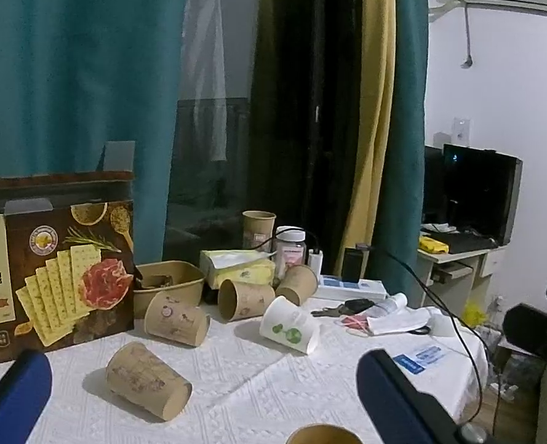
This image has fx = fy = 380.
Find which of the spot at pixel 426,401 and the printed brown cup @ 149,390 lies farther from the camera. Answer in a sentence.
=> That's the printed brown cup @ 149,390.
Say the depth of the spot at pixel 322,83. Answer in a sentence.
=> The camera is 130.1 cm from the spot at pixel 322,83.
In this picture, how far from the camera is the cracker box @ 26,278? Tell me briefly.
=> 41.8 cm or so.
farther from camera: the spot at pixel 103,215 or the spot at pixel 315,63? Answer in a sentence.
=> The spot at pixel 315,63 is further away.
So how far away from us is the spot at pixel 90,299 in this picture? Tell me briefly.
=> Depth: 50.2 cm.
Range to the spot at pixel 225,304? Answer in a sentence.
=> The depth is 66.5 cm.
